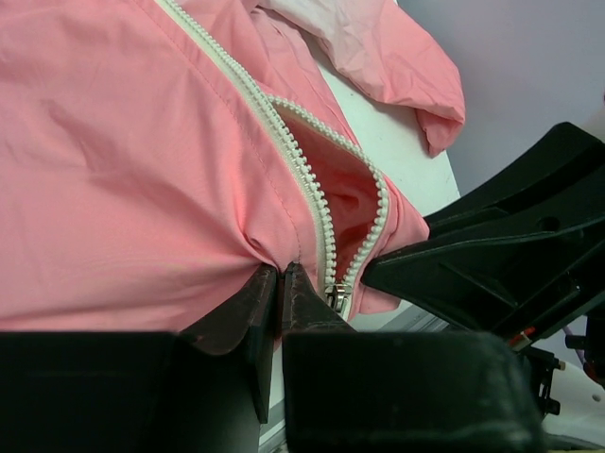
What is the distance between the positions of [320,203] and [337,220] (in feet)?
0.097

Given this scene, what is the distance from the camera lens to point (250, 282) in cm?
11.7

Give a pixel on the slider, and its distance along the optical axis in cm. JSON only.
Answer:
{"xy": [333, 295], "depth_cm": 15.4}

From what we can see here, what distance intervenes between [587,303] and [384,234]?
0.341 feet

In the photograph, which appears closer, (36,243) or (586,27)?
(36,243)

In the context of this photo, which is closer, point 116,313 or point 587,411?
point 116,313

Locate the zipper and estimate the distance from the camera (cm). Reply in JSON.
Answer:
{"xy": [307, 175], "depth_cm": 15.3}

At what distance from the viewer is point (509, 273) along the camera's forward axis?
0.587 ft

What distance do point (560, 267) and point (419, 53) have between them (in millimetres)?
477

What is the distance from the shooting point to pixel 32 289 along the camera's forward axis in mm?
168

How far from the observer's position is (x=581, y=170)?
169mm

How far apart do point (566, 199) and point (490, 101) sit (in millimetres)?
527

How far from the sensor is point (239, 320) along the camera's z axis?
0.087 meters

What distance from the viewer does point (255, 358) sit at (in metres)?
0.077

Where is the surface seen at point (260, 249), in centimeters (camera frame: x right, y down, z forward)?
(-1.5, 0.8, 15.8)

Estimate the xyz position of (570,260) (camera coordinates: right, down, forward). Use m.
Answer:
(0.123, 0.013, 0.164)

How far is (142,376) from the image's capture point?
3.2cm

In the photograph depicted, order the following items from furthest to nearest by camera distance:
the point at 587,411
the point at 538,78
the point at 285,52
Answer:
the point at 538,78 > the point at 285,52 > the point at 587,411

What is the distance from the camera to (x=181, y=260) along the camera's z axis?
17.1cm
